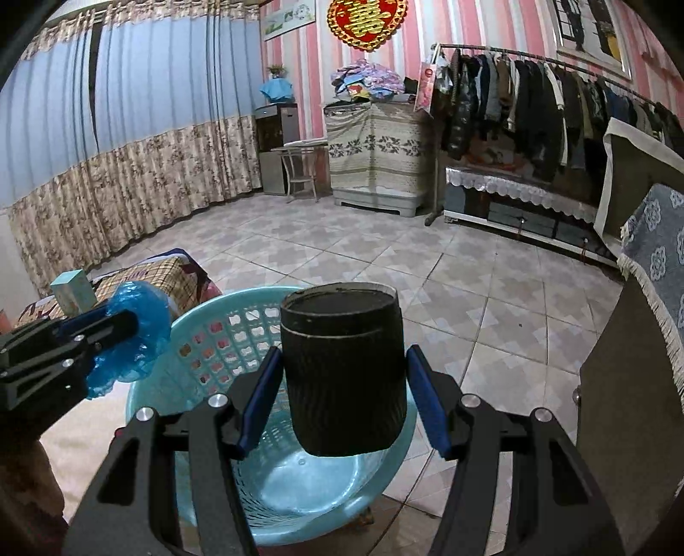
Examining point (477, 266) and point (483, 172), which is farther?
point (483, 172)

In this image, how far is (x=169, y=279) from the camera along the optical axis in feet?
1.252

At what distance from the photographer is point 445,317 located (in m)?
0.965

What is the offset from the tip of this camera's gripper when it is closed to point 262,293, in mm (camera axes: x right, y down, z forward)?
(-90, -22, 152)

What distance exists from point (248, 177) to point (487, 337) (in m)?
2.861

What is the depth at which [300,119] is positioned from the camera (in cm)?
245.9

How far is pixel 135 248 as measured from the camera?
1.855 metres

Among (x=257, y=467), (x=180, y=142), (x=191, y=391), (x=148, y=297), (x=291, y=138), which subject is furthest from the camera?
(x=291, y=138)

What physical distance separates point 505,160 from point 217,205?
2.880m

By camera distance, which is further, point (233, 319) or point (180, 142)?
point (180, 142)

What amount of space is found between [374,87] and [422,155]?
612mm

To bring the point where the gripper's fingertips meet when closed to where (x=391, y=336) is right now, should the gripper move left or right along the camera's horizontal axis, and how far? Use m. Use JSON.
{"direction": "right", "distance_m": 0.018}

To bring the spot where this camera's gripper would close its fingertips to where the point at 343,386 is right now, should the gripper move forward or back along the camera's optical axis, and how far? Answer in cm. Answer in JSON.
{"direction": "back", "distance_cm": 3.2}

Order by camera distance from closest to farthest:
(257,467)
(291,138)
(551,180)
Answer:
1. (257,467)
2. (551,180)
3. (291,138)

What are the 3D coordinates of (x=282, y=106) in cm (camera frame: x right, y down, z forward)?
(-62.5, -179.6, 224.4)

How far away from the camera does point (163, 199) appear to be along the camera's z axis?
81.23 inches

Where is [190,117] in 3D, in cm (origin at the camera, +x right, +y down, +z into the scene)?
(-152.2, -162.9, 192.8)

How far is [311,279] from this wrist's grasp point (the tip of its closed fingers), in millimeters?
1122

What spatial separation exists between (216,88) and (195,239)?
1.701m

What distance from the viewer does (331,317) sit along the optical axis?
0.099 m

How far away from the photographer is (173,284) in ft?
1.255

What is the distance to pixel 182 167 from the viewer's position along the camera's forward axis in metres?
2.108

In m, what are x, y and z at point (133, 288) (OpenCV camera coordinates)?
(-0.149, 0.005, 0.144)

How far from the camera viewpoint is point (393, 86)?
146.4 centimetres

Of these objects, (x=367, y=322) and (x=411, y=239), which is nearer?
(x=367, y=322)

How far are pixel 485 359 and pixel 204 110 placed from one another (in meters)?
3.029

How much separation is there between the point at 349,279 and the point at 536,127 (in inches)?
55.49
